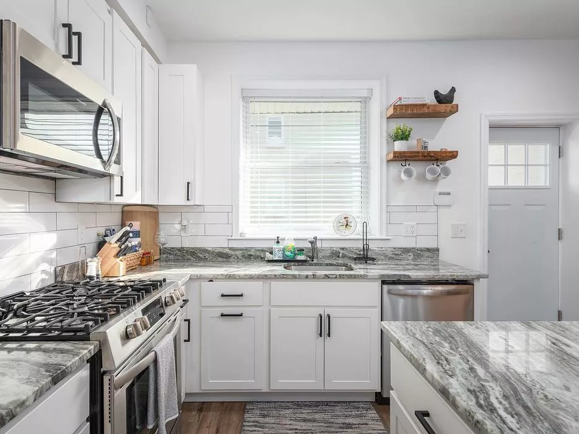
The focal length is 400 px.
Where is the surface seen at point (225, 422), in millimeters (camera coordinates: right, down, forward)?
(-397, 1263, 2462)

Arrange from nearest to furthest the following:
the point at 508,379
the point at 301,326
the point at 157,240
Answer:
1. the point at 508,379
2. the point at 301,326
3. the point at 157,240

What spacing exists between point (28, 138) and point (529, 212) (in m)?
3.59

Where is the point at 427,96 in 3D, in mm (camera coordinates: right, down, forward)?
(1109, -977, 3301)

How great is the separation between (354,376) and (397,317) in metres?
0.49

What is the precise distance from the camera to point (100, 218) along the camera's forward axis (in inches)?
103

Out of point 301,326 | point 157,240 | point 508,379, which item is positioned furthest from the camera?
point 157,240

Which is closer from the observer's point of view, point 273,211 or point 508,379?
point 508,379

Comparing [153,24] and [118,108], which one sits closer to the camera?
[118,108]

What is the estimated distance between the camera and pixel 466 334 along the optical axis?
4.12 ft

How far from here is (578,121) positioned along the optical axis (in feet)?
11.0

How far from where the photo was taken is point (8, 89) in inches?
45.4

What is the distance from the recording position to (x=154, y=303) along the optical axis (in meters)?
1.83

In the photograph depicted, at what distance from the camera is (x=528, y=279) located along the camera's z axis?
345 centimetres

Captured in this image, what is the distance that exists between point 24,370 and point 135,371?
1.65 ft

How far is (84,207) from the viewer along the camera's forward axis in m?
2.41

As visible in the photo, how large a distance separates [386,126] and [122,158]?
2065 mm

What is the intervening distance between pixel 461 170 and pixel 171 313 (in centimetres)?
252

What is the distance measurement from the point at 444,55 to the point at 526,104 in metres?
0.77

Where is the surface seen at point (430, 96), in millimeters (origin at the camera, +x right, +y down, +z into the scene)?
(1134, -977, 3301)

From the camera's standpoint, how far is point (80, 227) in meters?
2.36

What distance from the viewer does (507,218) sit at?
11.3ft

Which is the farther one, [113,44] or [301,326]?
[301,326]
